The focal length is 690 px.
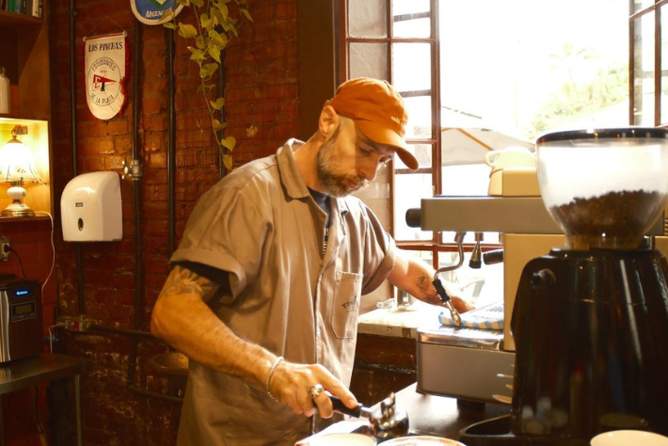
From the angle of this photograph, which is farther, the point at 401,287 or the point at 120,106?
the point at 120,106

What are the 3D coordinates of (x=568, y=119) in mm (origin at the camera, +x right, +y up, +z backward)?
(3162, 1387, -9340)

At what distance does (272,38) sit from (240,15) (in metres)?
0.19

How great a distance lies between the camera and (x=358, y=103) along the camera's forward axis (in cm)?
186

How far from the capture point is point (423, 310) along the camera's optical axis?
287cm

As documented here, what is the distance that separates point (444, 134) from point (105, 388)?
2.09 m

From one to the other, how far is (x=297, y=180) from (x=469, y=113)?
1491 mm

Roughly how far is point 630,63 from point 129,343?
8.25ft

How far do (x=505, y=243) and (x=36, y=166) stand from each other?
285cm

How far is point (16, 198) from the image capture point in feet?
10.9

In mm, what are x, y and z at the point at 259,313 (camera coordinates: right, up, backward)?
(-198, -240, -1816)

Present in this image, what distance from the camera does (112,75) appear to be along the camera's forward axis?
10.9ft

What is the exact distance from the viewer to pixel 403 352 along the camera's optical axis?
8.60ft

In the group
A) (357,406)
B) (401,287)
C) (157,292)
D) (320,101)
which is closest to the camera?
(357,406)

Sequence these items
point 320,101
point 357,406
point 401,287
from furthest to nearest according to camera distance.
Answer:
point 320,101 → point 401,287 → point 357,406

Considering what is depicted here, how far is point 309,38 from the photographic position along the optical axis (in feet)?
9.06

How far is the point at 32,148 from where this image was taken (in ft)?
11.5

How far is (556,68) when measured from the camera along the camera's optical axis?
27.3 feet

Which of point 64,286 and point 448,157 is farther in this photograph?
point 64,286

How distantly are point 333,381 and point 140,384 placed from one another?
2.24 m

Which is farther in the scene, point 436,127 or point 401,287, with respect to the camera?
point 436,127

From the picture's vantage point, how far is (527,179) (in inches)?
50.5

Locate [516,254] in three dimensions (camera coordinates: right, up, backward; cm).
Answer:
(35, -6, -133)
